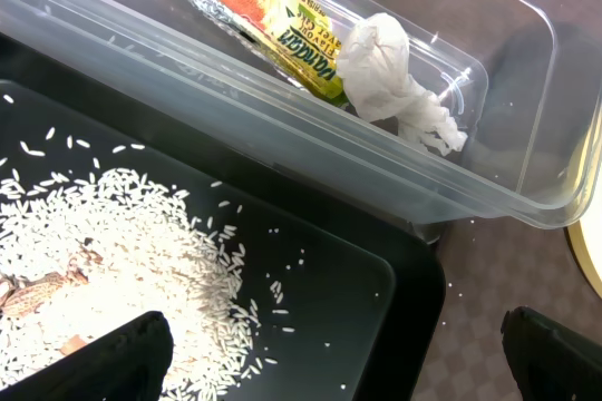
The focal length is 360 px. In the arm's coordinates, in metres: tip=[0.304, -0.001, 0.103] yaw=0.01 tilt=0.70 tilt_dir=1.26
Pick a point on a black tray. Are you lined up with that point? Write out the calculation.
Black tray: at (368, 261)
Where the gripper would land if lowered vertically: (281, 301)
Gap right in the image ≈ 0.050 m
Gap up in the image ≈ 0.023 m
Image right, in the arm's axes = (cos(yaw), sin(yaw)) = (cos(0.01), sin(0.01)) = (1.000, 0.010)
Image up, in the arm's axes = (-sin(yaw), cos(yaw)) = (-0.010, 1.000)
Move = gap right × image right + gap up × image up = 0.050 × (1.000, 0.010) + 0.023 × (-0.010, 1.000) = (0.050, 0.024) m
Target = tip + move = (0.304, -0.001) + (0.050, 0.024) = (0.354, 0.023) m
Length of the move = √(0.050² + 0.024²) = 0.055 m
Lined up (within 0.02 m)? 0.055 ≥ 0.02, so no
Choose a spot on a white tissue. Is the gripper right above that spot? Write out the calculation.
White tissue: at (385, 94)
Where the gripper would land if lowered vertically: (281, 301)
Gap right in the image ≈ 0.044 m
Gap up in the image ≈ 0.108 m
Image right, in the arm's axes = (cos(yaw), sin(yaw)) = (cos(0.01), sin(0.01)) = (1.000, 0.010)
Image up, in the arm's axes = (-sin(yaw), cos(yaw)) = (-0.010, 1.000)
Move = gap right × image right + gap up × image up = 0.044 × (1.000, 0.010) + 0.108 × (-0.010, 1.000) = (0.043, 0.108) m
Target = tip + move = (0.304, -0.001) + (0.043, 0.108) = (0.347, 0.107) m
Length of the move = √(0.043² + 0.108²) = 0.116 m
Lined up (within 0.02 m)? 0.116 ≥ 0.02, so no
